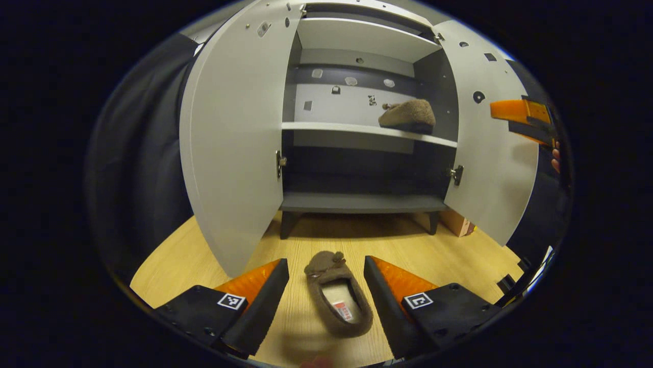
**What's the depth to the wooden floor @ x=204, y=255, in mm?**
300

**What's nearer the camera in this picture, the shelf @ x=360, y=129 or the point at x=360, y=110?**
shelf @ x=360, y=129

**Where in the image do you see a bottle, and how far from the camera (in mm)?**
not in the image

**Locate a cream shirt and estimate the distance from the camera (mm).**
no cream shirt visible

